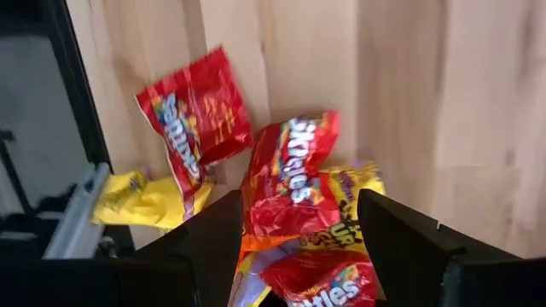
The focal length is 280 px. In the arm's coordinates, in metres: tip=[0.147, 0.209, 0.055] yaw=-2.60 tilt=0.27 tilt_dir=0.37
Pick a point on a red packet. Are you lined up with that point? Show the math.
Red packet: at (290, 184)
Going straight down, the gripper lands at: (321, 160)
Gap right in the image ≈ -0.014 m
Gap up in the image ≈ -0.011 m
Image right, in the arm's axes = (cos(yaw), sin(yaw)) = (cos(-2.60), sin(-2.60)) = (-0.857, -0.516)
Image up, in the arm's axes = (-sin(yaw), cos(yaw)) = (0.516, -0.857)
Move = gap right * image right + gap up * image up = -0.014 * (-0.857, -0.516) + (-0.011) * (0.516, -0.857) = (0.006, 0.017) m
New position = tip + move = (0.147, 0.209) + (0.006, 0.017) = (0.153, 0.226) m
Length of the move = sqrt(0.006^2 + 0.017^2) = 0.018 m
Lined up (within 0.02 m)? 0.018 < 0.02, so yes
